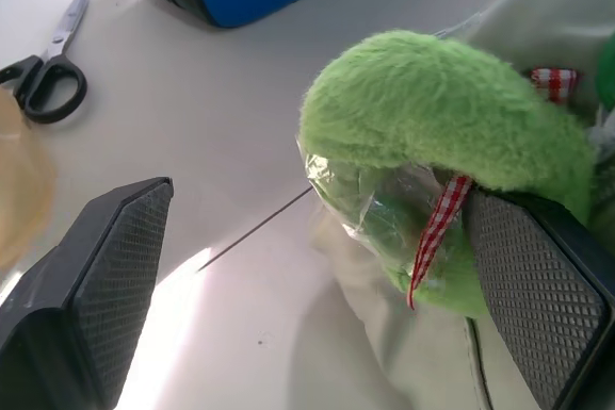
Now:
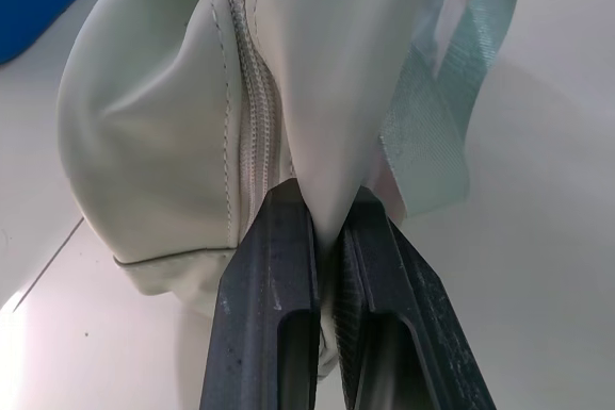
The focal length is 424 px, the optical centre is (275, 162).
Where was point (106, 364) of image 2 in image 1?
[290, 372]
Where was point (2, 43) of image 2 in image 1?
[243, 9]
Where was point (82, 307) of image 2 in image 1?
[272, 297]
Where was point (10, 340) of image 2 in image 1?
[190, 299]
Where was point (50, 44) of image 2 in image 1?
[279, 25]
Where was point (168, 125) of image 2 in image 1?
out of view
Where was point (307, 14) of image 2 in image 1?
out of view
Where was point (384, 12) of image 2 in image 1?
out of view
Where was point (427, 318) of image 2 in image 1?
on the gripper
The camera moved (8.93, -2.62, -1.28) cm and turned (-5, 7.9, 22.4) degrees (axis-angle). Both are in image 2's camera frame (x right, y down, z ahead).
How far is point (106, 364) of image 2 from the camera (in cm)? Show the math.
Match in image 1: (290, 372)
Lens distortion: small
With the camera's turn undone = (290, 372) rotated by (5, -7.9, -22.4) degrees = (302, 318)
Parallax in x = 302 - 106 = 196 px
Pixels from centre = 302 - 275 = 27 px
Depth = (focal length · move right - pixels from centre · move ahead) / parallax = (424 · 8.93 - 27 · (-1.28)) / 196 = (3786.32 - (-34.56)) / 196 = 3820.88 / 196 = 19.5 cm
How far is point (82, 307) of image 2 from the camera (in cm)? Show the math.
Match in image 1: (272, 297)
Lens distortion: small
With the camera's turn undone = (272, 297) rotated by (5, -7.9, -22.4) degrees = (259, 261)
Parallax in x = 259 - 82 = 177 px
Pixels from centre = 259 - 275 = -16 px
Depth = (focal length · move right - pixels from centre · move ahead) / parallax = (424 · 8.93 - (-16) · (-1.28)) / 177 = (3786.32 - 20.48) / 177 = 3765.84 / 177 = 21.3 cm
